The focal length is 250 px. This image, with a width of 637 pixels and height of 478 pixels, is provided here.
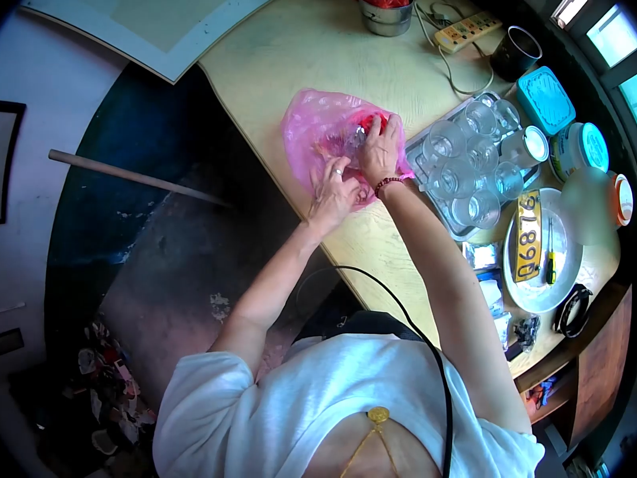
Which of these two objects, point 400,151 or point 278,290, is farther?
point 400,151

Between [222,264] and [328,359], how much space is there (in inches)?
58.79

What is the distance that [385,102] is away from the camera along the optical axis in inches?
19.78

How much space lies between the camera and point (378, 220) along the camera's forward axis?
21.22 inches

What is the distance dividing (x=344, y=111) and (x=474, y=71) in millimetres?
388

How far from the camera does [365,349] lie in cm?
28.4

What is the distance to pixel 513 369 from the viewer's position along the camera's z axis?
46.3 centimetres

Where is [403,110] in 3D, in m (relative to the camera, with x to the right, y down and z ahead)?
(0.200, -0.300, 0.496)

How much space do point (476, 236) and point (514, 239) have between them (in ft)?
0.329

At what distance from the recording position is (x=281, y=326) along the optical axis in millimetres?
1464

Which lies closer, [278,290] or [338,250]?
[278,290]

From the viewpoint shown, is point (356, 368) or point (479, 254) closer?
point (356, 368)

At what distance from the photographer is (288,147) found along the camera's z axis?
47.3 cm

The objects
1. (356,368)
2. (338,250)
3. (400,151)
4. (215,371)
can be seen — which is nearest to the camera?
(215,371)

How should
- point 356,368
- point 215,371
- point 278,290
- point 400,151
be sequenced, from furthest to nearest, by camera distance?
point 400,151
point 278,290
point 356,368
point 215,371

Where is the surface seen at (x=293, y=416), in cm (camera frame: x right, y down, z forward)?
(-2.2, 15.9, 17.8)

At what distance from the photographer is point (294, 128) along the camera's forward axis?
17.51 inches

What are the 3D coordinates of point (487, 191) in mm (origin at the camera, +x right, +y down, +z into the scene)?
(340, -96, 402)

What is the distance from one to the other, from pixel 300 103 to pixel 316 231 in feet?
0.826

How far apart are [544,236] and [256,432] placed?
0.718 meters

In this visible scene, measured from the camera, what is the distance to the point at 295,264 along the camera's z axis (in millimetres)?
388

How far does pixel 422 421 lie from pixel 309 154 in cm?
49.5

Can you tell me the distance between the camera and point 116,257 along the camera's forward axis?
1.631 m
